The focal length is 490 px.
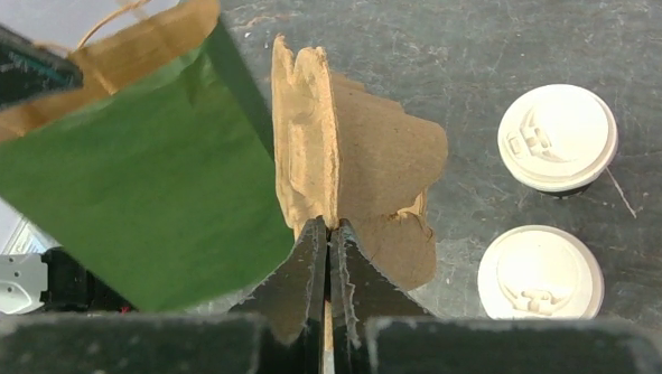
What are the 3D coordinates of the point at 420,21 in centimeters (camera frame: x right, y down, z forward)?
(11.3, -20.8, 60.3)

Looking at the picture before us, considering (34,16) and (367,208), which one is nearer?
(367,208)

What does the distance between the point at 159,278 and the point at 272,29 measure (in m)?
0.418

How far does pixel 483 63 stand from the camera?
21.74 inches

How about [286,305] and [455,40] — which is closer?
[286,305]

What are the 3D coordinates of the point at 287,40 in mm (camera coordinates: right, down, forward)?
(-64, -213, 700)

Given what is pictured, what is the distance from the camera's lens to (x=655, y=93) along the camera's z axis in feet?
1.519

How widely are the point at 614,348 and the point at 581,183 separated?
1.275 ft

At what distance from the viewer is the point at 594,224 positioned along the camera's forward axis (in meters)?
0.461

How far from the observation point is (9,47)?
278 mm

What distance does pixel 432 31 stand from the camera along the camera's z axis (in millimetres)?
592

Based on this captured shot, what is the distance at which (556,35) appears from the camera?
52.1cm

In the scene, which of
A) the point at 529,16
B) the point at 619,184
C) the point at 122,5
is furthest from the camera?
the point at 122,5

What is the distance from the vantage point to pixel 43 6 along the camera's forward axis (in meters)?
0.754

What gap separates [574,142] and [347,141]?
0.977ft

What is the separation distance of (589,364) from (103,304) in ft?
2.388

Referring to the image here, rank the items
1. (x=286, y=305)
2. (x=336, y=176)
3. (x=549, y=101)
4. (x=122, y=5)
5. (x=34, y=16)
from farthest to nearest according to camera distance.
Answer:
(x=122, y=5) → (x=34, y=16) → (x=549, y=101) → (x=336, y=176) → (x=286, y=305)

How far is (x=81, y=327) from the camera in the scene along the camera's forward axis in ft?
0.111

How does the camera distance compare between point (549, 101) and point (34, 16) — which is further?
point (34, 16)

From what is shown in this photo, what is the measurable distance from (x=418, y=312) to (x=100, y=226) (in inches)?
15.00

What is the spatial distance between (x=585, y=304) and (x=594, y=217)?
0.147 meters

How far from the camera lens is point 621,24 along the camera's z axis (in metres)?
0.493

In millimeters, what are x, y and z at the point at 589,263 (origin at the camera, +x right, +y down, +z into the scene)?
(190, 56, 354)
